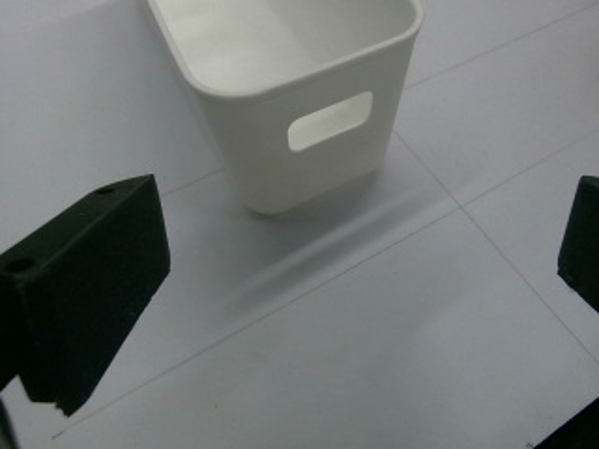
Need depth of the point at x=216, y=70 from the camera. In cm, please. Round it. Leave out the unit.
29
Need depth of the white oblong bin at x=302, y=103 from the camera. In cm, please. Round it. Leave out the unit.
15
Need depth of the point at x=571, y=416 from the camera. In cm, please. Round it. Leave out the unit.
16
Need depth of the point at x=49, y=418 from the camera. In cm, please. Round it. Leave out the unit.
18
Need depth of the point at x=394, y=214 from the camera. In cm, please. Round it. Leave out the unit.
22
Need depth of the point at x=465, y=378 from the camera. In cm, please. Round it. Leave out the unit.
18
